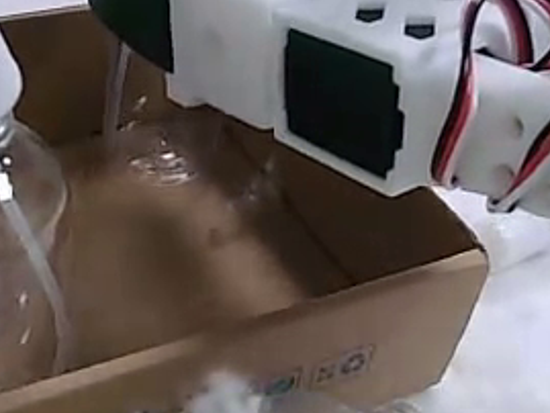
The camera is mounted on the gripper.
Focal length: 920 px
What depth does the camera see the surface at (x=142, y=119) at?
a. 7.1 in
b. 13.3 in
c. 3.7 in
d. 2.0 in
Answer: b. 13.3 in
Relative to the camera, is the surface at (x=86, y=326) farther off than the surface at (x=416, y=133)?
a. No
b. Yes
Answer: b. Yes
Range to the surface at (x=446, y=285)?
a. 6.4 in
b. 9.3 in
Answer: b. 9.3 in
Seen from the camera, which is farther off, the cardboard box at (x=187, y=369) or the surface at (x=9, y=140)?
a. the surface at (x=9, y=140)
b. the cardboard box at (x=187, y=369)
Answer: b. the cardboard box at (x=187, y=369)
